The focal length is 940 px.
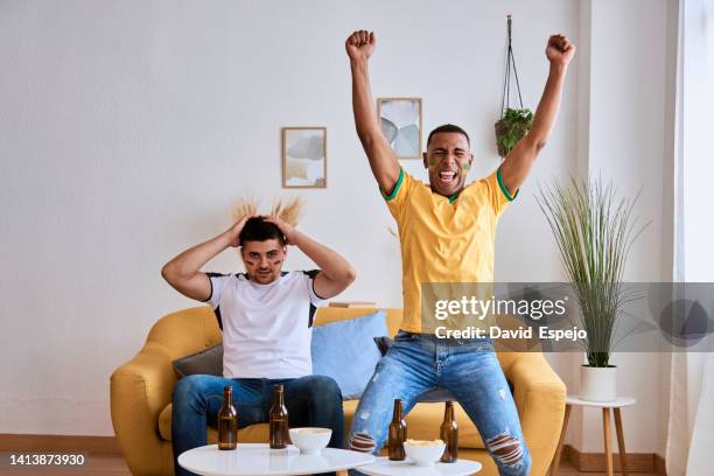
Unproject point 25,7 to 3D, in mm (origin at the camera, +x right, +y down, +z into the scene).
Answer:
(-1855, -1288, 5258)

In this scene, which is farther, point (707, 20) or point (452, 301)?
point (707, 20)

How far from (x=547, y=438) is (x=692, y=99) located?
5.78 ft

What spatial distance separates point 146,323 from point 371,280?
126 centimetres

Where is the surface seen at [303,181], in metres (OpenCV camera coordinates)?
(-0.29, -0.31, 5.12)

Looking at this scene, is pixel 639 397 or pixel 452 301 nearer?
pixel 452 301

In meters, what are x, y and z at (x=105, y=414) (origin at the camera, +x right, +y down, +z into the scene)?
(-1.38, 0.97, 5.17)

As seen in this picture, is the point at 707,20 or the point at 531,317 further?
the point at 531,317

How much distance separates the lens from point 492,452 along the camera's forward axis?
9.28 ft

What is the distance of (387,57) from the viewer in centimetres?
513

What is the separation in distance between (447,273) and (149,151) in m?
2.77

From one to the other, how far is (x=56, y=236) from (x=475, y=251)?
309 cm

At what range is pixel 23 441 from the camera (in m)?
5.18

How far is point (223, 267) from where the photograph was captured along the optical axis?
16.7 feet

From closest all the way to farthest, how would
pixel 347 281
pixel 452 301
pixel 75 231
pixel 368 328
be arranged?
pixel 452 301 < pixel 347 281 < pixel 368 328 < pixel 75 231

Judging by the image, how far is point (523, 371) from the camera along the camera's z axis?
398 centimetres

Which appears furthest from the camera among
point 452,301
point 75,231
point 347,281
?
point 75,231

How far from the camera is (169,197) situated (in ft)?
17.0

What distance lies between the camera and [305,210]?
201 inches

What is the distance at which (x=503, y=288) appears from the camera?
16.6 feet

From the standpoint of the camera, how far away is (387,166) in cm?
303

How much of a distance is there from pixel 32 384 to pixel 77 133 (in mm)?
1413

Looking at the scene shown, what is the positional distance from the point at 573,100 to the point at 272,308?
2281 mm
